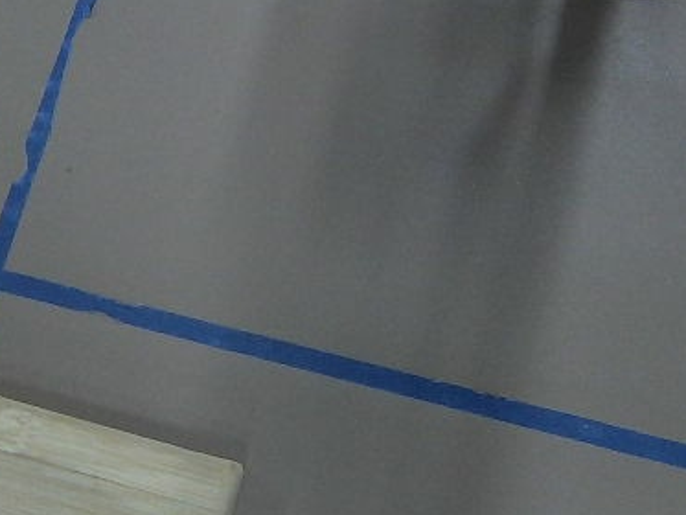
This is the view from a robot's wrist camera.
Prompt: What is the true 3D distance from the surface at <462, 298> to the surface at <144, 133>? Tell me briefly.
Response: It's about 16.9 cm.

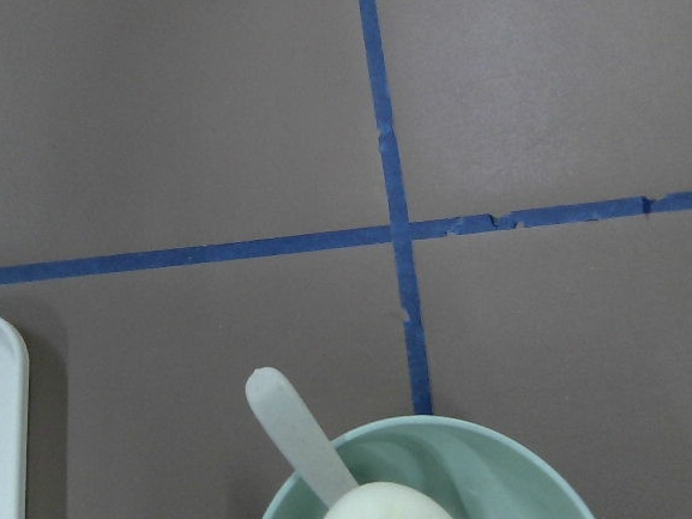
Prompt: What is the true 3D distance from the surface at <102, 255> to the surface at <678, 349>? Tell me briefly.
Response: It's about 29.8 cm.

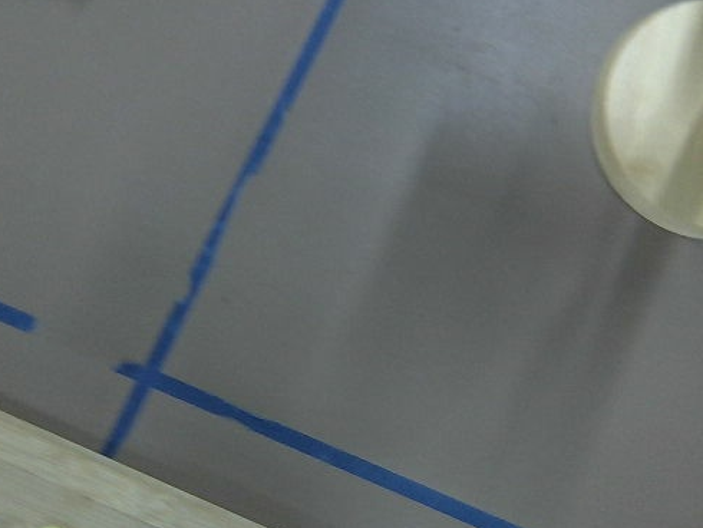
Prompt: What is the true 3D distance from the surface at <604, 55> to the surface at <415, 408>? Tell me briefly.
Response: It's about 24.4 cm.

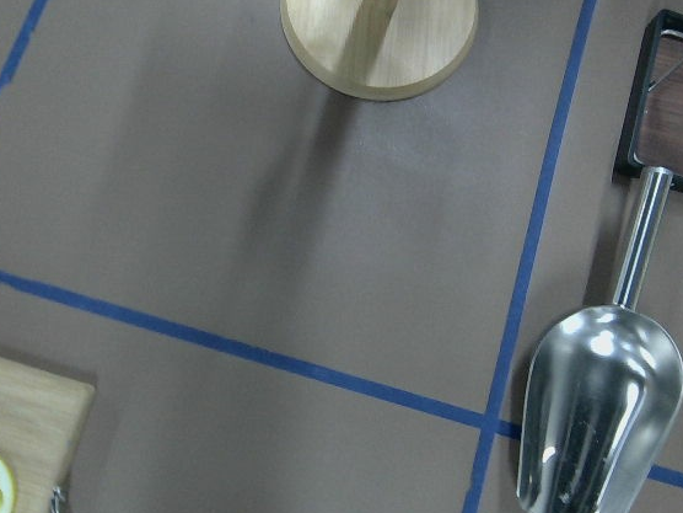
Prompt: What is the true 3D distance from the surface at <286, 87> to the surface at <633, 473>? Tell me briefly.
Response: It's about 35.2 cm.

